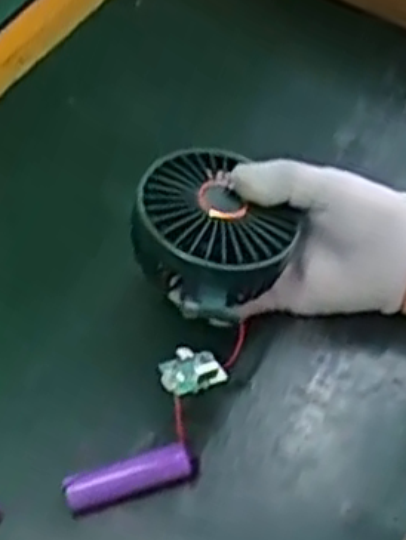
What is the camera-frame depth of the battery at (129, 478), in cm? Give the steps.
Edge pixels: (64, 499), (195, 458)
Physical size across the line of sight ~ 7.0 cm
Size in the image = sqrt((195 - 64)**2 + (499 - 458)**2) = 137 px
Focal length ~ 920 px
Depth = focal length * physical size / size in the image = 920 * 7.0 / 137 = 47.0 cm
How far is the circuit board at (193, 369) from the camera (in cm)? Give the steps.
Edge pixels: (158, 372), (227, 372)
Physical size across the line of sight ~ 3.4 cm
Size in the image = 227 - 158 = 69 px
Depth = focal length * physical size / size in the image = 920 * 3.4 / 69 = 45.3 cm
